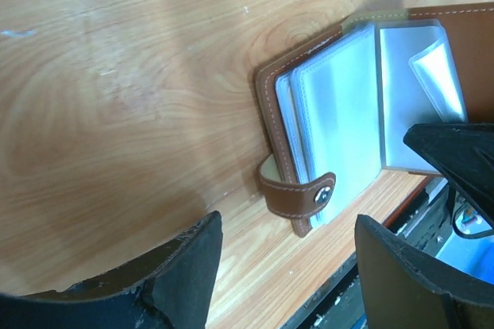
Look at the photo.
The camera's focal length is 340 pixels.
Which direction, right or left, would a robot push the metal snap stud to get it to the card holder seen at (x=492, y=30)? right
To get the card holder seen at (x=492, y=30) onto the metal snap stud, is the required image direction down or up? down
